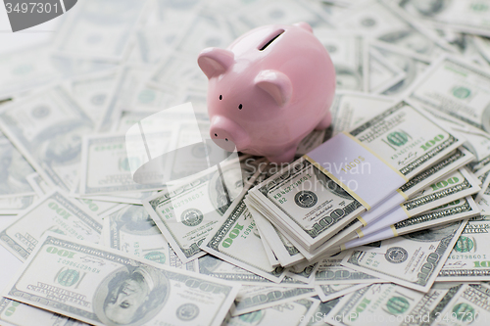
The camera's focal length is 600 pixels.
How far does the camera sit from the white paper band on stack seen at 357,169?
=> About 44.7 cm.
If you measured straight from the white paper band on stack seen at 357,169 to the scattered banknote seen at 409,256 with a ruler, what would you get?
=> About 7.3 cm.
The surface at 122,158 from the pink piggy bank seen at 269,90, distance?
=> About 16.4 cm.
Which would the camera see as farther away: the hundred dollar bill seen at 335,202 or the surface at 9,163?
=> The surface at 9,163.
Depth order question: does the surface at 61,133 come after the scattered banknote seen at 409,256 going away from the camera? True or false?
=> True.
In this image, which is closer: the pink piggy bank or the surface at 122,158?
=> The pink piggy bank.
